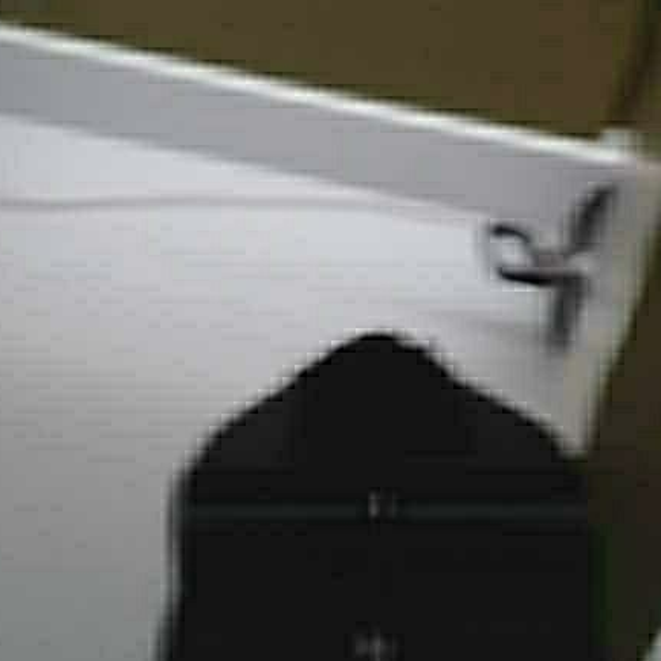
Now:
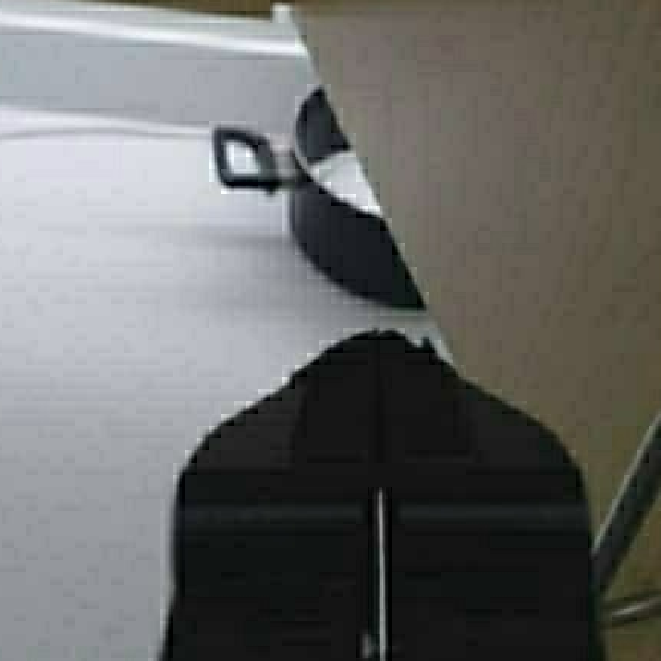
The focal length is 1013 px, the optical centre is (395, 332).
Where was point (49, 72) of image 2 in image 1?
[323, 143]
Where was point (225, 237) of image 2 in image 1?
[473, 319]
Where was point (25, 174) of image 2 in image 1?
[289, 237]
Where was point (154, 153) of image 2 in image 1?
[410, 228]
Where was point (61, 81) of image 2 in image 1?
[332, 152]
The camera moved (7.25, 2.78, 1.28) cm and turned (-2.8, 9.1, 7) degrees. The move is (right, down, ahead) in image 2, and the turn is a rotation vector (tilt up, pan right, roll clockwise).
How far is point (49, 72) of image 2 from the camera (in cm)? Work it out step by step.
In image 1: (323, 143)
Lens distortion: small
Without the rotation = (323, 143) rotated by (2.8, -9.1, -7) degrees = (130, 106)
Shift in x = 130 - 49 = 81 px
Pixels from centre = 130 - 395 = -265 px
Depth = (focal length · move right - pixels from centre · move ahead) / shift = (1013 · 7.25 - (-265) · 1.28) / 81 = (7344.25 - (-339.2)) / 81 = 7683.45 / 81 = 94.9 cm
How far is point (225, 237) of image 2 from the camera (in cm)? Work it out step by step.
In image 1: (473, 319)
Lens distortion: small
Without the rotation = (473, 319) rotated by (2.8, -9.1, -7) degrees = (307, 270)
Shift in x = 307 - 225 = 82 px
Pixels from centre = 307 - 395 = -88 px
Depth = (focal length · move right - pixels from centre · move ahead) / shift = (1013 · 7.25 - (-88) · 1.28) / 82 = (7344.25 - (-112.64)) / 82 = 7456.89 / 82 = 90.9 cm
